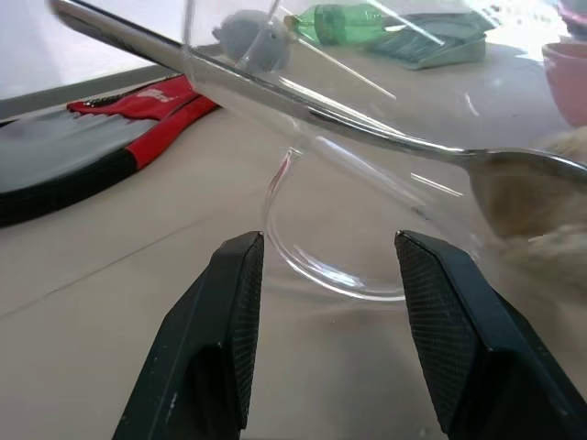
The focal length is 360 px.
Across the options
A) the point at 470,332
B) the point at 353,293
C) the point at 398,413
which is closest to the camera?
the point at 470,332

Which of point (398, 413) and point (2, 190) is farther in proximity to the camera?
point (2, 190)

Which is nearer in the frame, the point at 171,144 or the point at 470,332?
the point at 470,332

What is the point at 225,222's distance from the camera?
0.543ft

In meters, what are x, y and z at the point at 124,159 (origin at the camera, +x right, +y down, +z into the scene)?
(-0.104, -0.038, 0.218)

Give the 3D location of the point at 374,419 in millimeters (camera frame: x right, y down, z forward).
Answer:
(18, 45, 82)

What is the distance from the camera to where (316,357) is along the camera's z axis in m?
0.101

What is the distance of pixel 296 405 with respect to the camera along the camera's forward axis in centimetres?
8.9

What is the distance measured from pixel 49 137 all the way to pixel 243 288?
0.838ft

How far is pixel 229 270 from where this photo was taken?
0.079 m

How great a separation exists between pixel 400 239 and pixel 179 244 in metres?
0.096

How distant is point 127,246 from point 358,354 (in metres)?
0.116

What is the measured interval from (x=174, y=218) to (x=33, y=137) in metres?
0.168

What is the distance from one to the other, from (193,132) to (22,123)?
14.7 centimetres

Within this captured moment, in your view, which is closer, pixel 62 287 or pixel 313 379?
pixel 313 379

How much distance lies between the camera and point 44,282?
0.147 meters

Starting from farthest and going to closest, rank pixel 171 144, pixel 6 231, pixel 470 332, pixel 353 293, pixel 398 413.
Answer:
pixel 171 144 > pixel 6 231 > pixel 353 293 > pixel 398 413 > pixel 470 332

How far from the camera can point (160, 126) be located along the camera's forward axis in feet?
0.837

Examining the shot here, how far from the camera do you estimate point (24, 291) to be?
0.144 meters

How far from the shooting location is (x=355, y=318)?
0.109 m

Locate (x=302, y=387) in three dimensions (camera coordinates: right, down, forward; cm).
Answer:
(0.2, 4.3, 9.3)

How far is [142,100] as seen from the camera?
0.977 feet

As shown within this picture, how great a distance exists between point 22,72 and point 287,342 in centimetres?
64.3
